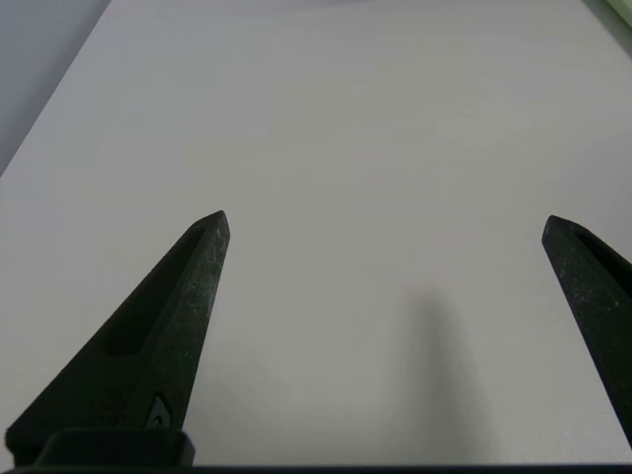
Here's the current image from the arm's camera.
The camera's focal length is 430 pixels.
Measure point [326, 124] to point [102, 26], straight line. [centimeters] around 28.4 centimetres
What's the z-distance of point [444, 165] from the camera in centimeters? around 22.6 centimetres
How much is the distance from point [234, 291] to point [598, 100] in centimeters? around 23.2 centimetres
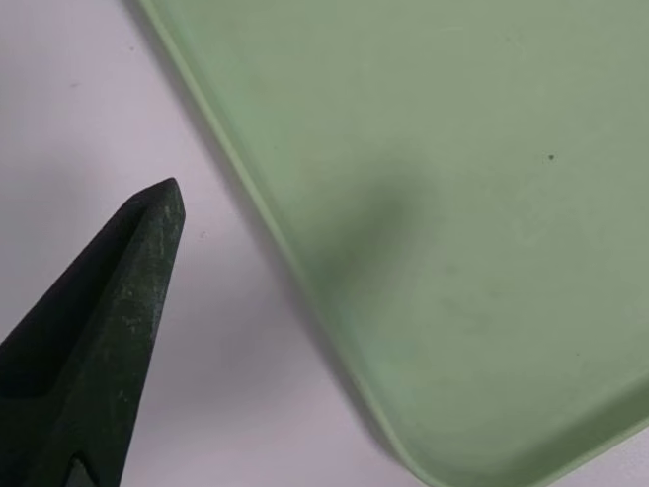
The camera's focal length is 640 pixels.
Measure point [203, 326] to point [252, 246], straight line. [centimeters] around 3.0 centimetres
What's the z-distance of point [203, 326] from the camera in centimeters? around 20.7 centimetres
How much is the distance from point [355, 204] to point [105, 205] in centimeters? around 7.9 centimetres
